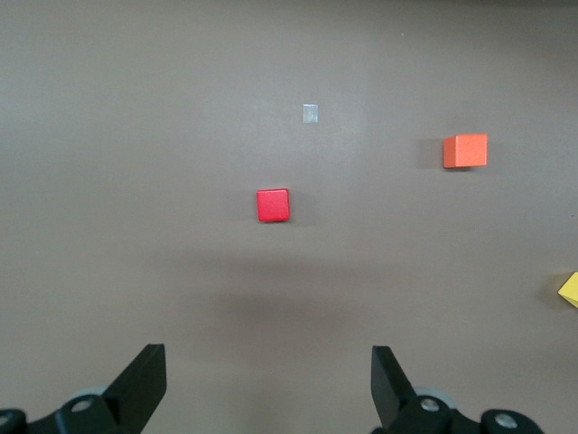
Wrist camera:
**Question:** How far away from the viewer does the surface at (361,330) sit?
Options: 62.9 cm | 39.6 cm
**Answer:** 62.9 cm

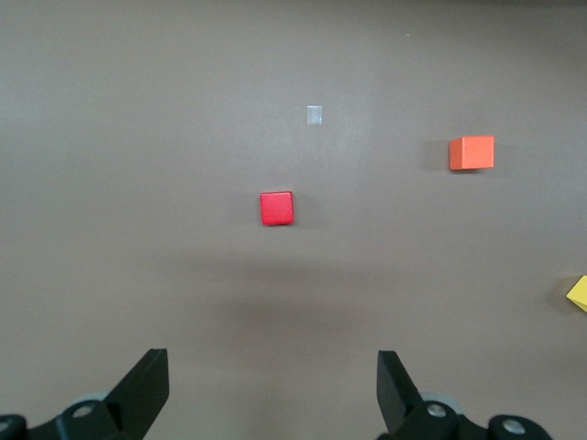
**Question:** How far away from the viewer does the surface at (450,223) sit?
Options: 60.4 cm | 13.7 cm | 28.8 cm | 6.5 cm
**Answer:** 60.4 cm

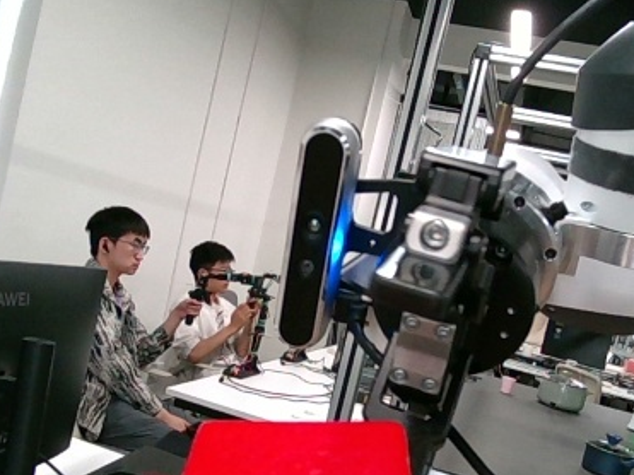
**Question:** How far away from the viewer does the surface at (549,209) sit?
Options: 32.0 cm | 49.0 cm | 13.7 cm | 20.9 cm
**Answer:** 32.0 cm

